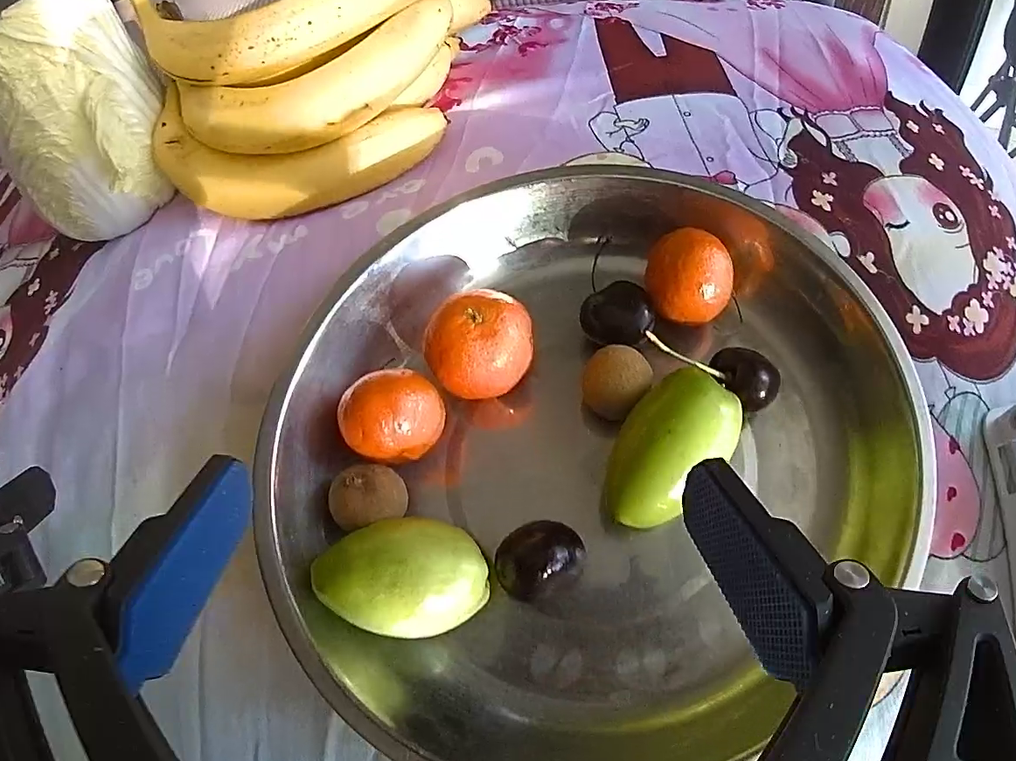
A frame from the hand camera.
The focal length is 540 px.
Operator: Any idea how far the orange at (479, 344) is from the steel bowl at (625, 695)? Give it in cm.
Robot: Approximately 13.1 cm.
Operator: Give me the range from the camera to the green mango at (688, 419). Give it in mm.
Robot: 151 mm from the camera.
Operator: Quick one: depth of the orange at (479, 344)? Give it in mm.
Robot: It's about 181 mm away.
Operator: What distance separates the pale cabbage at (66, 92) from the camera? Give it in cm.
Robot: That's 20.0 cm.
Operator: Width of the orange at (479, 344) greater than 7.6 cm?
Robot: no
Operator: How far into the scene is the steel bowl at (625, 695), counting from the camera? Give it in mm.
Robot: It's about 134 mm away.
